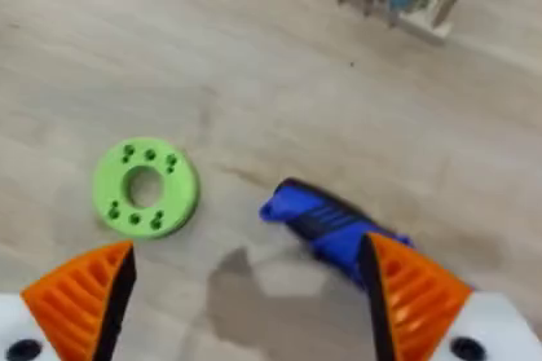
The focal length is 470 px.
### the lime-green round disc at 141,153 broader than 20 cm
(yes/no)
no

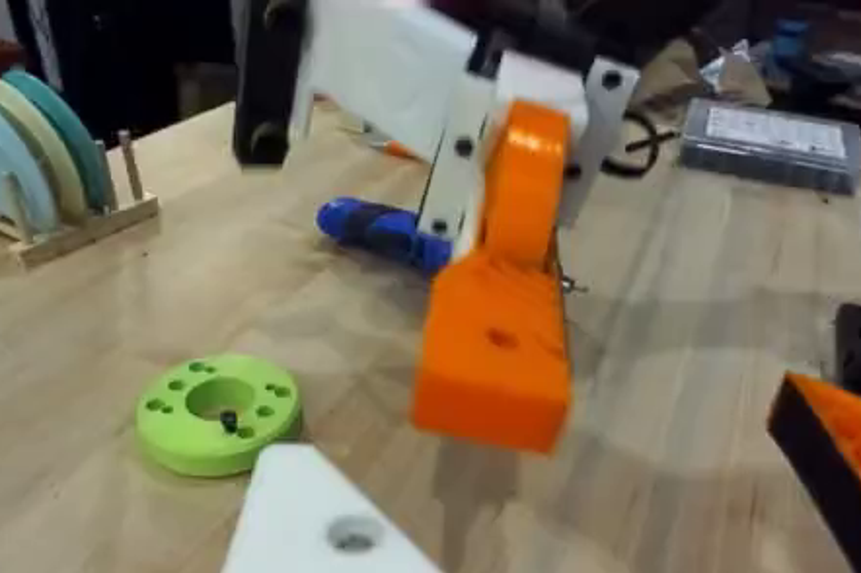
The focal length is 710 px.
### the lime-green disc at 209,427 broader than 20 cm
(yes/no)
no

